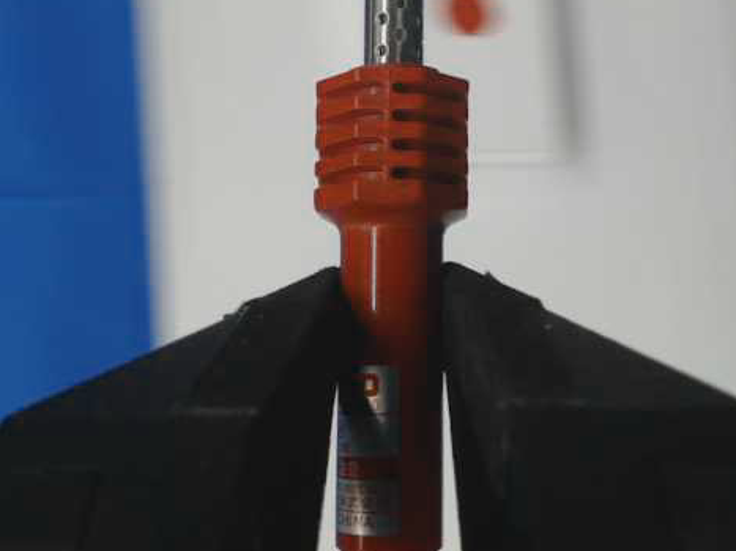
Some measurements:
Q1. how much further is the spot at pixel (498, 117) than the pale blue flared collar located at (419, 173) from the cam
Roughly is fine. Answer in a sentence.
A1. No pale blue flared collar in view, so I can't say.

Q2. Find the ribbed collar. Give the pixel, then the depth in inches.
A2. (390, 144), 6 inches

